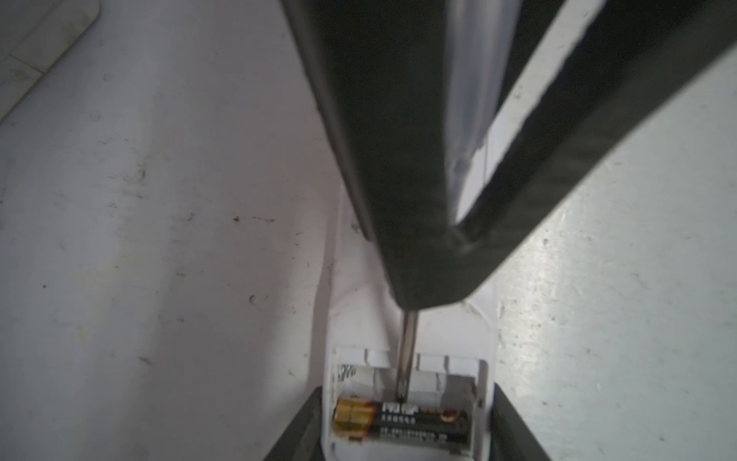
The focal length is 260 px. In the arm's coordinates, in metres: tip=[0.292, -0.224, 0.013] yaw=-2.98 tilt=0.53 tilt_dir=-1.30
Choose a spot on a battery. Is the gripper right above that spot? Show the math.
Battery: at (405, 423)
Where the gripper would land: (392, 398)
Offset right in the picture ≈ 0.005 m
Offset up in the picture ≈ -0.003 m
Picture right, in the arm's axes = (cos(yaw), sin(yaw)) = (cos(-2.98), sin(-2.98)) = (-0.987, -0.161)
Picture up, in the arm's axes = (-sin(yaw), cos(yaw)) = (0.161, -0.987)
Move = offset right * picture right + offset up * picture up = 0.005 * (-0.987, -0.161) + (-0.003) * (0.161, -0.987) = (-0.005, 0.002) m
Goal = tip + move = (0.292, -0.224) + (-0.005, 0.002) = (0.287, -0.222) m
Length of the move = sqrt((-0.005)^2 + 0.002^2) = 0.005 m
Lined up (within 0.02 m)? 0.005 < 0.02, so yes
